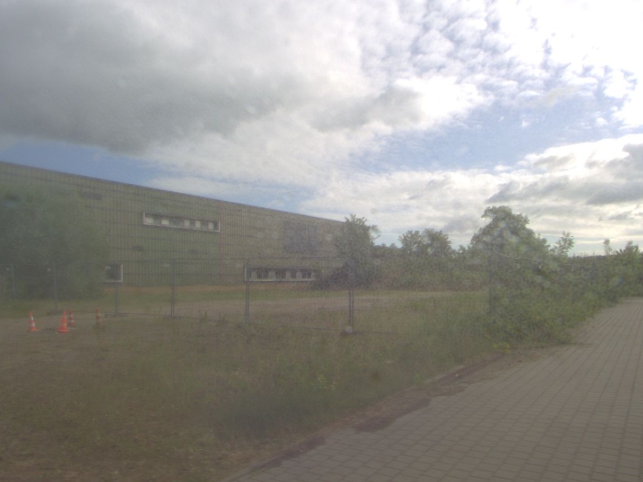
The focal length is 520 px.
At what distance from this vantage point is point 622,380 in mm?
7109

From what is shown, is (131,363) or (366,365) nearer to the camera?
(366,365)

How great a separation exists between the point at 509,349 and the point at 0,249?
28.7 metres

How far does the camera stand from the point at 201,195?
5974cm

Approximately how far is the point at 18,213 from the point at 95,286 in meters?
5.36

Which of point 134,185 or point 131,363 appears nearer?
point 131,363

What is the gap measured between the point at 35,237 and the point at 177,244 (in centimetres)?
2807

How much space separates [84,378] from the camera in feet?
25.6

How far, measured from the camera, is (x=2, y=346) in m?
11.3

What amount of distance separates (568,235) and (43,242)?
26.4 m

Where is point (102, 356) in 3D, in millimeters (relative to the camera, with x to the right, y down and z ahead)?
(-4072, 2060, 9638)

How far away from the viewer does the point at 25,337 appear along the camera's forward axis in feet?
40.5

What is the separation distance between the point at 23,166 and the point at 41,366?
40.7 metres

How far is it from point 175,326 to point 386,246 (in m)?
52.2

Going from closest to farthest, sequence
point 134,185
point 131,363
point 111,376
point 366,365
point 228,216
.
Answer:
point 366,365 < point 111,376 < point 131,363 < point 134,185 < point 228,216

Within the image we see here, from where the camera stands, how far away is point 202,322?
15.7 metres

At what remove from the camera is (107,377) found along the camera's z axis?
307 inches

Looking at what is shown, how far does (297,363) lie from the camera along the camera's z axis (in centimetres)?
815

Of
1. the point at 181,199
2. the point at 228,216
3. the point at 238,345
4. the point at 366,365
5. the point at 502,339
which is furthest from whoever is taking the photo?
the point at 228,216

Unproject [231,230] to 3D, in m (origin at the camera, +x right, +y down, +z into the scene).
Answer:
(-10.88, -1.18, 63.85)

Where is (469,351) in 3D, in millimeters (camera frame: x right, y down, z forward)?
(2619, 1882, 9059)

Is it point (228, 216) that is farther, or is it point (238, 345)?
point (228, 216)

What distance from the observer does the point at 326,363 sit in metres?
8.14
